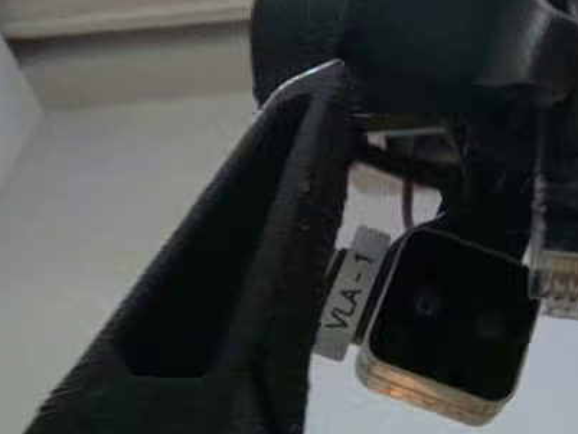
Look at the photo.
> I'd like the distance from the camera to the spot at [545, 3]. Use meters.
roughly 0.207 meters
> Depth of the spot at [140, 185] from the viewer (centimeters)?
roughly 251.8 centimeters
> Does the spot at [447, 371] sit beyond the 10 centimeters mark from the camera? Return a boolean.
true
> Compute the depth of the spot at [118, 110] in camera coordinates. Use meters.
roughly 2.808 meters
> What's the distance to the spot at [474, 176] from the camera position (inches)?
roughly 10.1 inches
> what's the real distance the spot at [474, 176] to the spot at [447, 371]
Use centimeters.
roughly 5.3 centimeters
